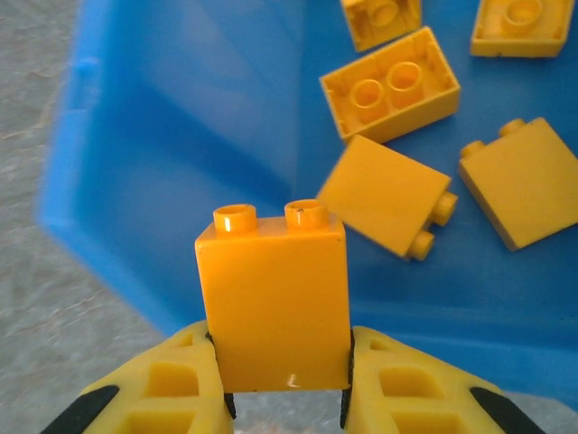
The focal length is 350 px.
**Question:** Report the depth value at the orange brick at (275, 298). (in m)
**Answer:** about 0.076 metres

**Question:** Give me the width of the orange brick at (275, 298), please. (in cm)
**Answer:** about 3.1 centimetres

